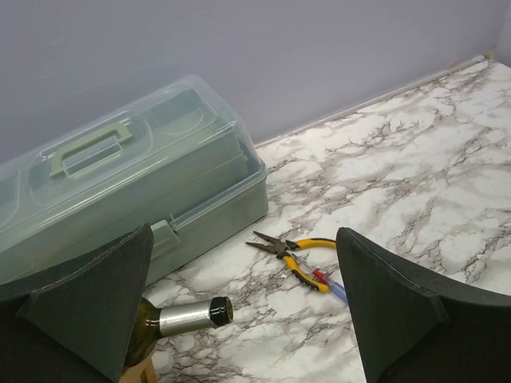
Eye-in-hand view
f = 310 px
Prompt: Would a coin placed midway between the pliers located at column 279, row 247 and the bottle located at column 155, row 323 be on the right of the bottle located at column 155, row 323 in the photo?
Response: yes

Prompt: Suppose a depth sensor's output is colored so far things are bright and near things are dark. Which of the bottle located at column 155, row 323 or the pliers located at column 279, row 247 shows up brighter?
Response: the pliers

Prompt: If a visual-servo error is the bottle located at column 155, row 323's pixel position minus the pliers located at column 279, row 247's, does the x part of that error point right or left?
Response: left

